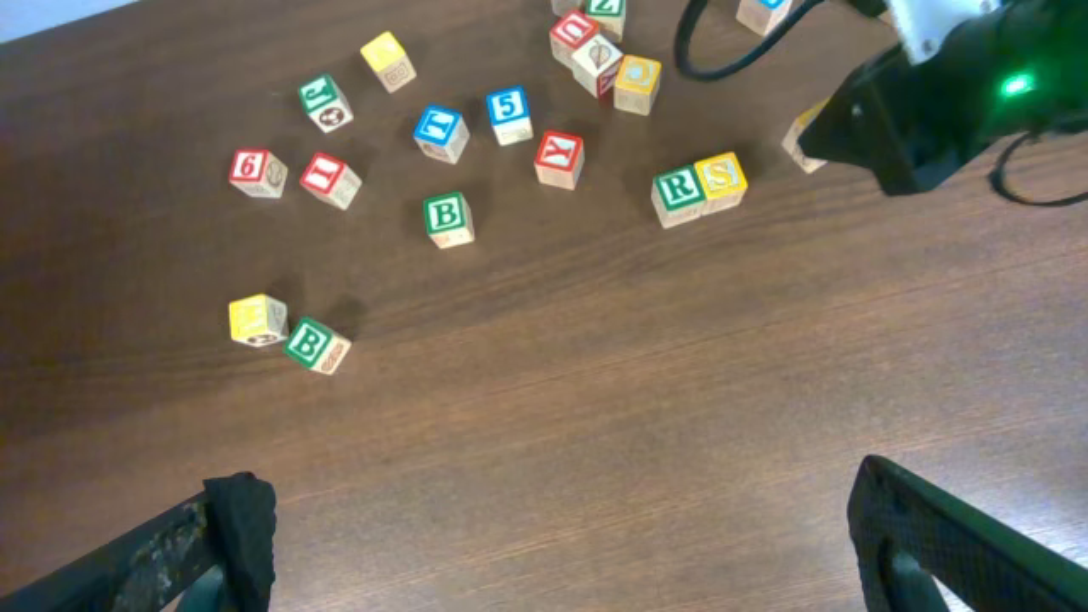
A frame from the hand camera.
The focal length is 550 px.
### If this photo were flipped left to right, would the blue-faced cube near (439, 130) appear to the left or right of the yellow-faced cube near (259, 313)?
left

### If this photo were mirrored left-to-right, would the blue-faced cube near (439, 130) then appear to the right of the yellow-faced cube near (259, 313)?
no

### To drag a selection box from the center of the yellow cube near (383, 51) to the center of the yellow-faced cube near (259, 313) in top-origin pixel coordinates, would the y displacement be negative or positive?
positive

